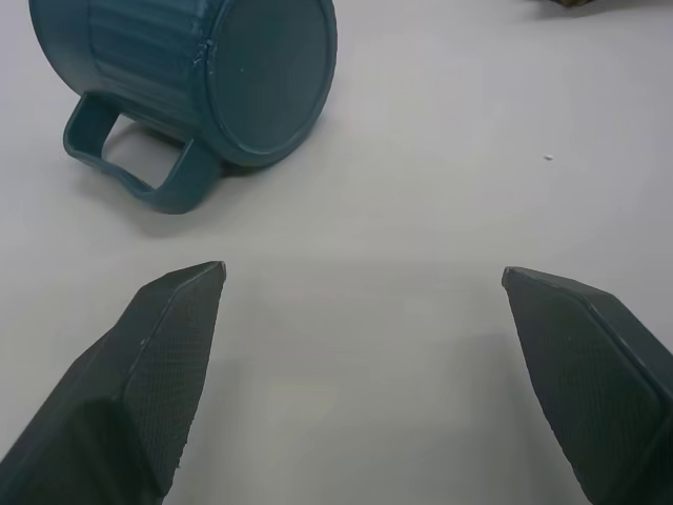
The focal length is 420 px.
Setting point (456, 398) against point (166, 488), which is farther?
point (456, 398)

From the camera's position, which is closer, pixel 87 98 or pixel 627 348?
pixel 627 348

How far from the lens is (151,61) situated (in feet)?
0.377

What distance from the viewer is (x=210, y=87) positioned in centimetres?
11.5

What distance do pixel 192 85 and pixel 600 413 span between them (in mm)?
118

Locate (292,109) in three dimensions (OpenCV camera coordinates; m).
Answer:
(-0.015, -0.050, 0.143)

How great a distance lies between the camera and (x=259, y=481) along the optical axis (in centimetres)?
9.1

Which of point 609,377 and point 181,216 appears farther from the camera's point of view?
point 181,216

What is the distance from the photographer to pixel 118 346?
0.062 m

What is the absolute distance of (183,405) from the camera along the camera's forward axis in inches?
2.88

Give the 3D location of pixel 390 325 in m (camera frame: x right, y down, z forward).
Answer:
(0.014, 0.019, 0.111)

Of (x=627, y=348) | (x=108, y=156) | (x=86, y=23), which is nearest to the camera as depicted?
(x=627, y=348)

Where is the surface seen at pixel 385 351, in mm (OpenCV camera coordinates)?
(13, 25, 107)

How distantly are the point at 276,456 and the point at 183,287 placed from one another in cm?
4.5

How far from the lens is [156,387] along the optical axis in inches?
2.54

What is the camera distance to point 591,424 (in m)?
0.067

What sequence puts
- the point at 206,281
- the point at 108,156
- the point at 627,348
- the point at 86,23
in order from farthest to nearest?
the point at 108,156
the point at 86,23
the point at 206,281
the point at 627,348

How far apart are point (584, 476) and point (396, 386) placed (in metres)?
0.043

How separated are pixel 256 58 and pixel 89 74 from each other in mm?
56

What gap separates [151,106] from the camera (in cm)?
12.6

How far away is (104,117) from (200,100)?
60mm

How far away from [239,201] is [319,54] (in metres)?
0.058

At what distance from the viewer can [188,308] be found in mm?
78
